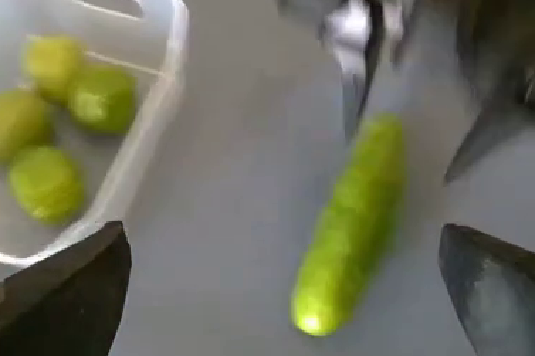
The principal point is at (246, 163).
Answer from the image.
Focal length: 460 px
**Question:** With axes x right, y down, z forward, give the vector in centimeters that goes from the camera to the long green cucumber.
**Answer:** (6.5, 4.6, 28.5)

